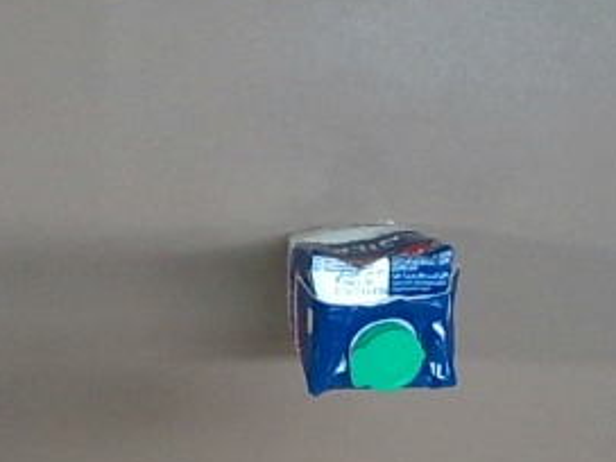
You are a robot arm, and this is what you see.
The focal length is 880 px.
Less than 400 mm between the lens and the point at (472, 98)? Write 1 for yes and 0 for no.
0
Tell me the distance from the viewpoint to the point at (608, 345). No need to be exact.
approximately 605 mm
Report the depth value at the point at (528, 361). No need to be exact.
approximately 606 mm
distance camera the point at (431, 166)
No need to be exact.
approximately 587 mm
